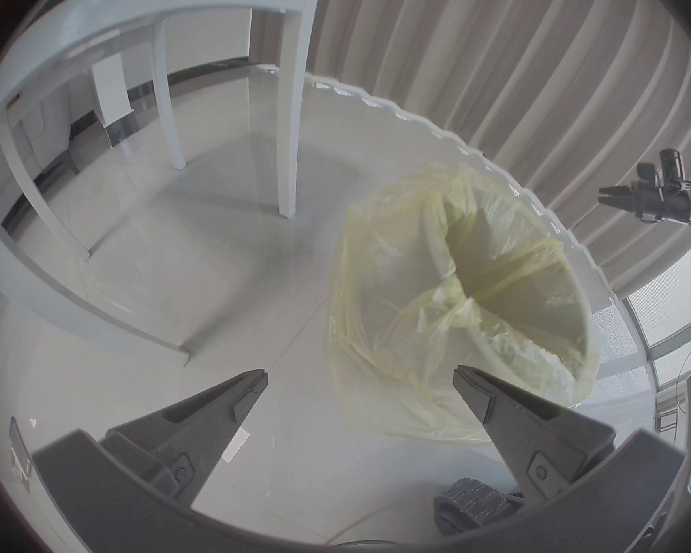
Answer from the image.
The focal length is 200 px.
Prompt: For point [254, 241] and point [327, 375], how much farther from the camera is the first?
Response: around 0.061 meters

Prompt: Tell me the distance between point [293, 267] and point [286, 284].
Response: around 0.032 meters

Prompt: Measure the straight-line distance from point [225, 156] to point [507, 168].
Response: around 1.031 meters

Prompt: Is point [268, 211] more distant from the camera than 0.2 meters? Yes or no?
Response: yes

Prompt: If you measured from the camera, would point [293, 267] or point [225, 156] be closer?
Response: point [293, 267]

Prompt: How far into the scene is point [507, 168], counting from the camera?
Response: around 0.660 meters

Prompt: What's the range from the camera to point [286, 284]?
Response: around 0.318 meters

